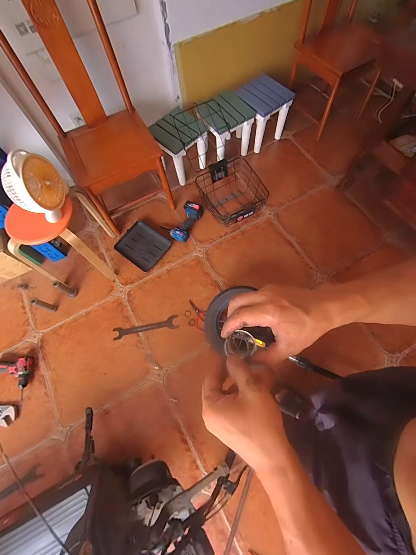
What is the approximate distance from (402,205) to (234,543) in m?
1.596

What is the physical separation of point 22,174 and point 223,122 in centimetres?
102.1

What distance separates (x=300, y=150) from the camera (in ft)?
5.277

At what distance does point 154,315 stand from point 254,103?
1299mm

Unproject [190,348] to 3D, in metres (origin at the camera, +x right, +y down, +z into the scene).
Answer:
(-0.089, 0.354, 1.233)

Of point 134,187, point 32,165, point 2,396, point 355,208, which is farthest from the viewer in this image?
point 134,187

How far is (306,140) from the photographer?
1.598 meters

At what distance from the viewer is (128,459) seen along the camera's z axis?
3.482 feet

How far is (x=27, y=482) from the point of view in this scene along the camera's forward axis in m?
1.020

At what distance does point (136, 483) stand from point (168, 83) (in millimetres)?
1873

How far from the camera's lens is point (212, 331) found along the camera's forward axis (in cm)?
116.3

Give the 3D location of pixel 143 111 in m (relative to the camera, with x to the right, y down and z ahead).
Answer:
(-0.410, -1.058, 1.567)

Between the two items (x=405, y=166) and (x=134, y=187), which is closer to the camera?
(x=405, y=166)

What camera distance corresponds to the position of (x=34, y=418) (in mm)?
1103

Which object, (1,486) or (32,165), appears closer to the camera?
(32,165)

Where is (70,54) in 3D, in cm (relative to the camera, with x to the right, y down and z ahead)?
(-55.6, -90.0, 99.6)

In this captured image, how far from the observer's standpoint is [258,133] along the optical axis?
1491 mm

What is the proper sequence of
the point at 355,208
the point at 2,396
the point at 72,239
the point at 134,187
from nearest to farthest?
the point at 72,239 < the point at 2,396 < the point at 355,208 < the point at 134,187

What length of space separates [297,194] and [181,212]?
2.375 ft

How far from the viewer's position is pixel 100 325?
49.40 inches

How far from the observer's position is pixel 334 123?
60.88 inches

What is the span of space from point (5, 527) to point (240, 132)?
205.8cm

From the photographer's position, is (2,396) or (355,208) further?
(355,208)
